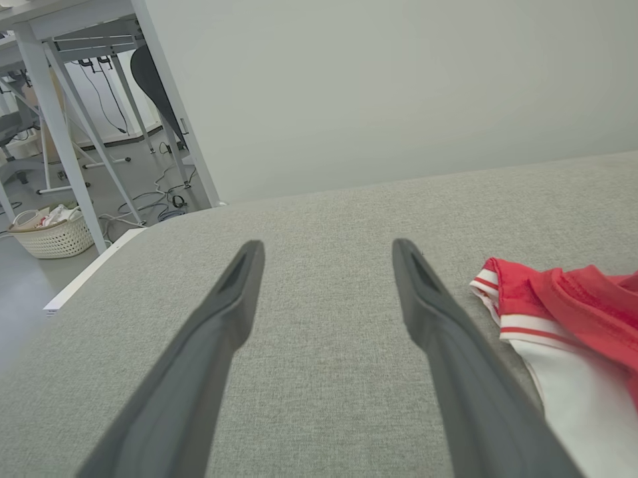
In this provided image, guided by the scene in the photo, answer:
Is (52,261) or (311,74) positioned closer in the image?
(311,74)

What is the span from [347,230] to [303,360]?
17.3 cm

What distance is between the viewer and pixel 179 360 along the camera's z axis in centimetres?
6.6

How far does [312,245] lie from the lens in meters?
0.363

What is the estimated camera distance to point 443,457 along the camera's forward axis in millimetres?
184

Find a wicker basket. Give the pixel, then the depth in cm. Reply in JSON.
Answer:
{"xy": [53, 233], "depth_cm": 124.1}

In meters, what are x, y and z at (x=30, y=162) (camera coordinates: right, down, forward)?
(-2.202, -0.587, 2.370)

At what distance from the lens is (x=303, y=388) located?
230 mm

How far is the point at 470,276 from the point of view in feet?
0.919

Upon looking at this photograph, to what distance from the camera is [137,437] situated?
0.176ft

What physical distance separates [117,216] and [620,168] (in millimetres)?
1828

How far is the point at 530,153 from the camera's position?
2.147 feet

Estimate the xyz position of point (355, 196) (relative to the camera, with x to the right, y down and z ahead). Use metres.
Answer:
(0.053, -0.062, 0.462)

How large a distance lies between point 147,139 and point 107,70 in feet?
1.791

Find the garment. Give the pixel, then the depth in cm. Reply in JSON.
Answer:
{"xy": [621, 332], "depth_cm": 16.1}

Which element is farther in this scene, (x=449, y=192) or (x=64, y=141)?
(x=64, y=141)

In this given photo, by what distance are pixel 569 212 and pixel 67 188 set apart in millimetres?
2683

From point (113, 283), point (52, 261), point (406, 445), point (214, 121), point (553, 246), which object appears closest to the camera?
point (406, 445)

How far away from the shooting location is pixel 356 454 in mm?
194
